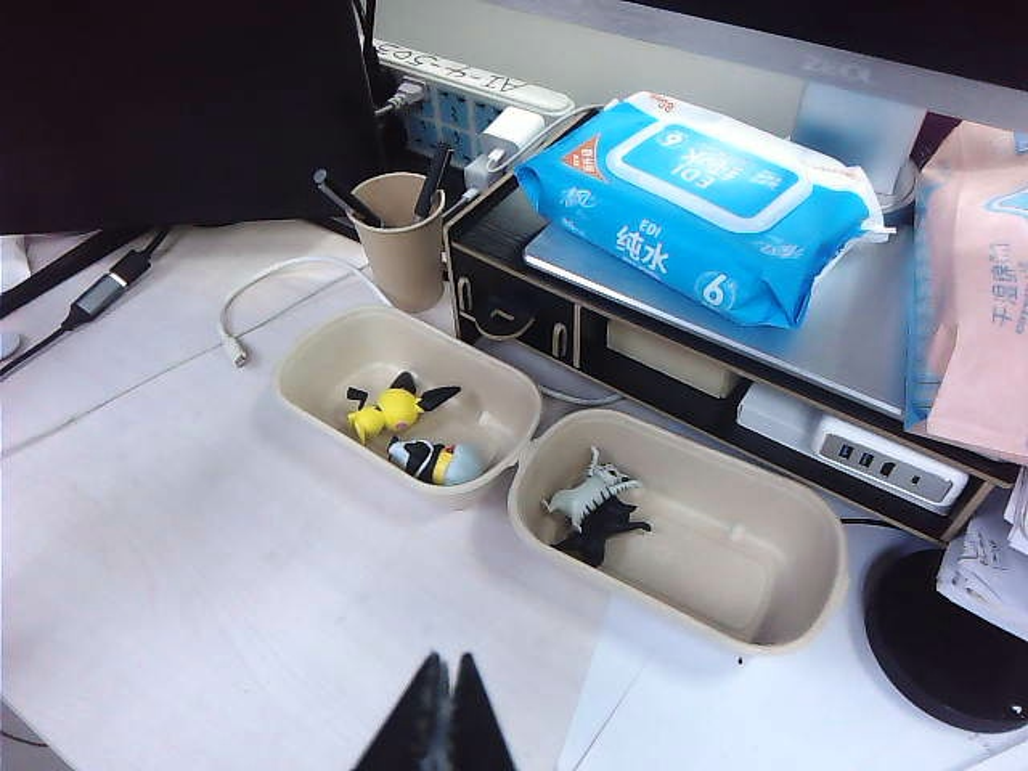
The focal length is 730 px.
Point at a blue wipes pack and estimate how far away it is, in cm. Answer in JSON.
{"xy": [705, 201], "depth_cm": 43.0}
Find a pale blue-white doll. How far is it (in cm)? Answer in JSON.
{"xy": [445, 461], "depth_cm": 46.4}
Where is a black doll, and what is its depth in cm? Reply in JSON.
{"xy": [601, 540], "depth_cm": 45.3}
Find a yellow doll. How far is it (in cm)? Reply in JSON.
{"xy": [386, 416], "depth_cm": 50.8}
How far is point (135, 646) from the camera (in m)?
0.430
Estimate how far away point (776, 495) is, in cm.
44.4
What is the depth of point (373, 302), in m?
0.626
